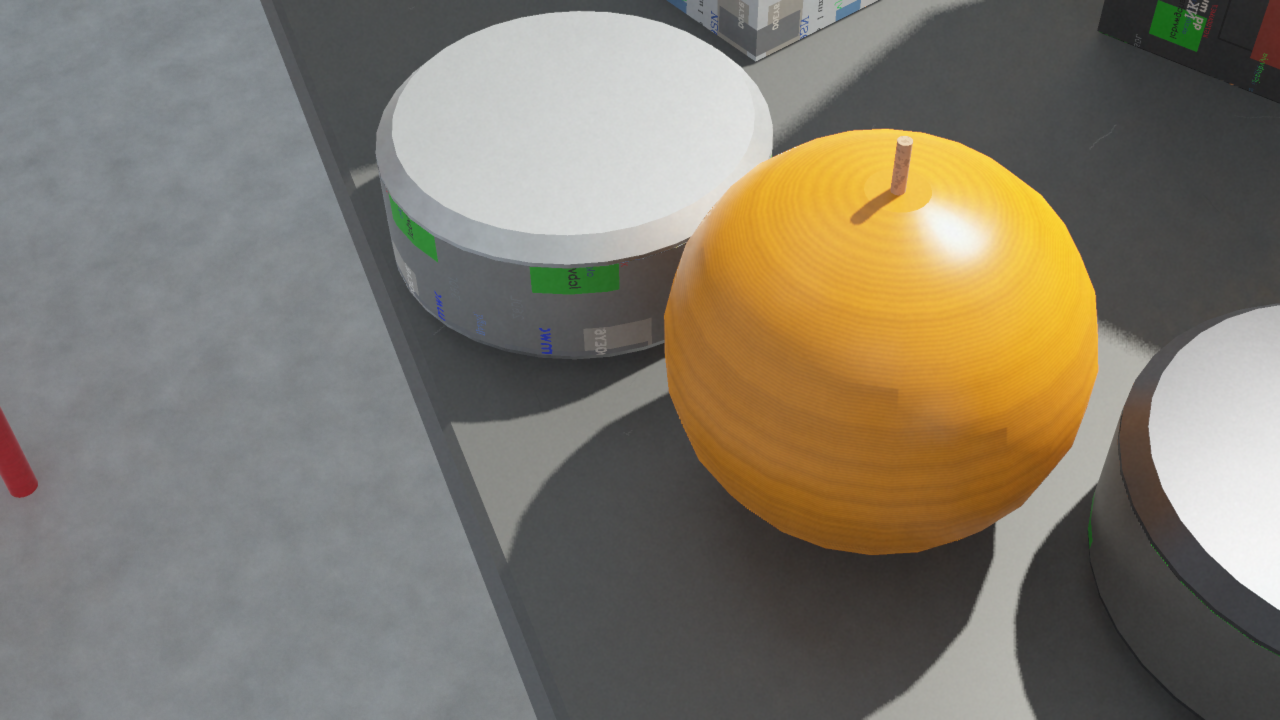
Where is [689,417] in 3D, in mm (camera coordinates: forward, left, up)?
(255, -9, -10)

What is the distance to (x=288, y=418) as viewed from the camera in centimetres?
152.3

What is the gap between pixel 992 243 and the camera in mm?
236

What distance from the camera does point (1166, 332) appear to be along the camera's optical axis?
1.036 feet

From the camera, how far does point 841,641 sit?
26.5cm

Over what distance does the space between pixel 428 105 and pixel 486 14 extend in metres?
0.09

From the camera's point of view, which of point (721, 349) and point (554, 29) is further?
point (554, 29)

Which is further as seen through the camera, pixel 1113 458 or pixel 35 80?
pixel 35 80

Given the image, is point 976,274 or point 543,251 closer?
point 976,274

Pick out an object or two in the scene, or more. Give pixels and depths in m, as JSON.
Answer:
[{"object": "can", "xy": [562, 176], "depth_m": 0.300}]

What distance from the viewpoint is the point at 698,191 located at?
0.972 ft

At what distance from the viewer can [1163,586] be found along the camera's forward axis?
9.50 inches

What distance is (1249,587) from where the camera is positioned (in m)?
0.23

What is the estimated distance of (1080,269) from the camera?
9.78 inches

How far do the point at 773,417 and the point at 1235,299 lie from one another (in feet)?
0.46

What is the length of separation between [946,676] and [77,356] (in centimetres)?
148.4

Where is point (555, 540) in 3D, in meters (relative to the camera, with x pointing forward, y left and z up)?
(0.281, 0.016, -0.034)

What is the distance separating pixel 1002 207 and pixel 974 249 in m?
0.01
